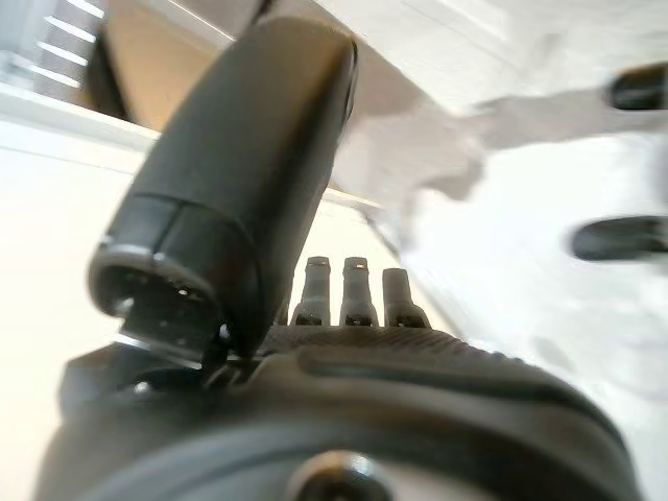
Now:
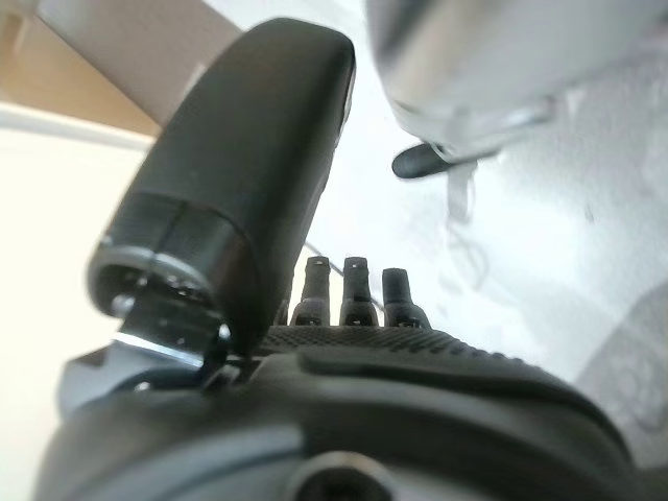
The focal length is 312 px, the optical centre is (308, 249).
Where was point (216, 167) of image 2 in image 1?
on the gripper
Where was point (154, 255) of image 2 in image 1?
on the gripper
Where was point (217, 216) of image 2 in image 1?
on the gripper
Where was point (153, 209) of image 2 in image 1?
on the gripper
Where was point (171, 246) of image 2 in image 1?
on the gripper
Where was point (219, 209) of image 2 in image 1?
on the gripper
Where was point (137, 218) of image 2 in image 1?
on the gripper
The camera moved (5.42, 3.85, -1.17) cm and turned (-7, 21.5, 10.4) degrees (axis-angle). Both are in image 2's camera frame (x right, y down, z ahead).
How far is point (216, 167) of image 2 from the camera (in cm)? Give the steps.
Match in image 1: it moves with the camera, so can't triangulate
Depth by eye ≈ 5.5 cm
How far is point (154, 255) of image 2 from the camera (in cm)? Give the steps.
Match in image 1: it moves with the camera, so can't triangulate
Depth by eye ≈ 4.8 cm
